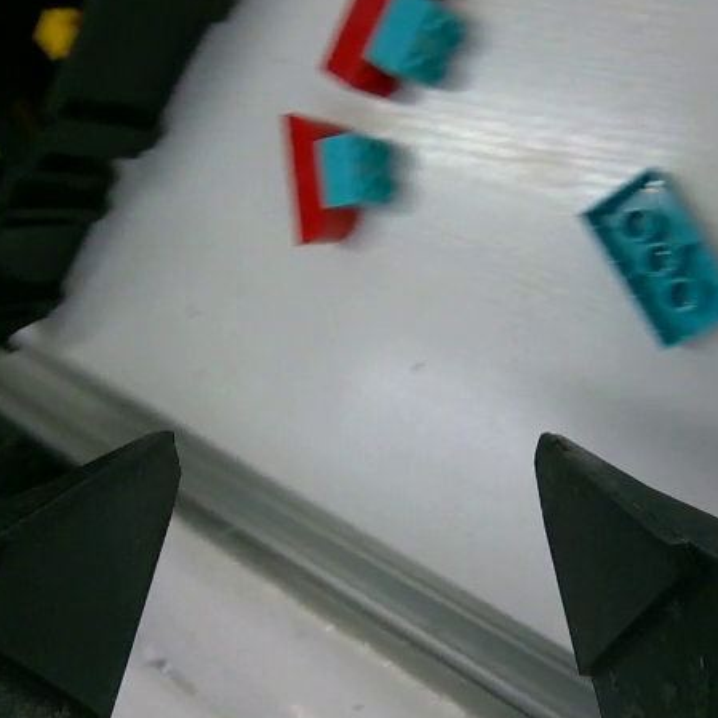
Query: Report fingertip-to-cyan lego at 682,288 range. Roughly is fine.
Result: Around 159 mm
